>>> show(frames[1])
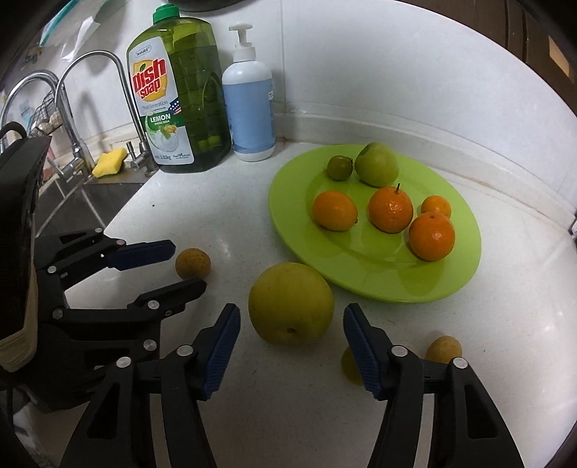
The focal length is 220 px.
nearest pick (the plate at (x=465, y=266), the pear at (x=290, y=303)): The pear.
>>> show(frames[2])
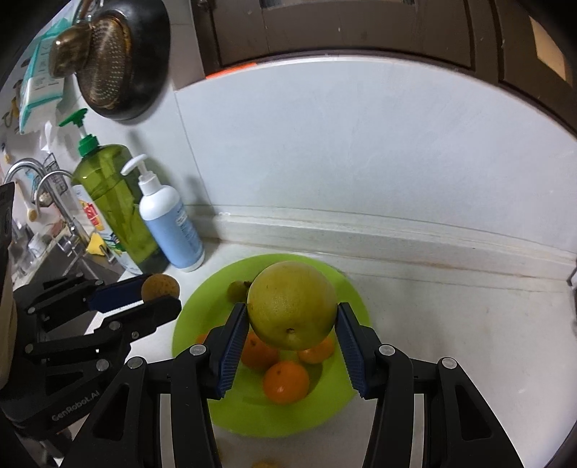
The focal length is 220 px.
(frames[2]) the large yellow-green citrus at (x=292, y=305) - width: 4.7 cm.
